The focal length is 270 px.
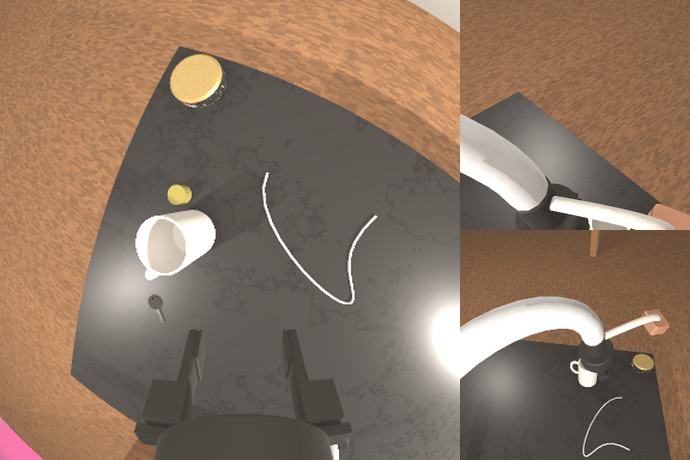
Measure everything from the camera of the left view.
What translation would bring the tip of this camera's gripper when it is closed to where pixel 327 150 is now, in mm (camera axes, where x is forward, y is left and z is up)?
(206, -134, 186)

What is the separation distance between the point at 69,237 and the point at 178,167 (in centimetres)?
117.0

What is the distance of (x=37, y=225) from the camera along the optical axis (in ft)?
4.369

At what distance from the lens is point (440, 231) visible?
0.332 metres

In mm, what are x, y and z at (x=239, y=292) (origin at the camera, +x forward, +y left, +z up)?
(422, -14, -99)

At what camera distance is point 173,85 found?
1.198 ft

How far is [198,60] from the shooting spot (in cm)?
35.1

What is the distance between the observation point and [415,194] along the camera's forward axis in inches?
13.23

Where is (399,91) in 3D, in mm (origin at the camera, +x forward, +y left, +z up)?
(814, -665, 554)

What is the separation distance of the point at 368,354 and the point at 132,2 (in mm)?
1763

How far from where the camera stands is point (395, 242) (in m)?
0.353

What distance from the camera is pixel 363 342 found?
385 mm

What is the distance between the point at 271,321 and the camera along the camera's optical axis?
417 millimetres

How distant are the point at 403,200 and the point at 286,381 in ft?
1.210

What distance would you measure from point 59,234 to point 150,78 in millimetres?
947

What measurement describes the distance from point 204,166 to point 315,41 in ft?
2.937

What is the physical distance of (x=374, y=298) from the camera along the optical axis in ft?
1.220

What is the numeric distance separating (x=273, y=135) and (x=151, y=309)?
1.202 feet

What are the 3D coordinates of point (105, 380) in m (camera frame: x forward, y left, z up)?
(0.538, 0.309, -0.366)
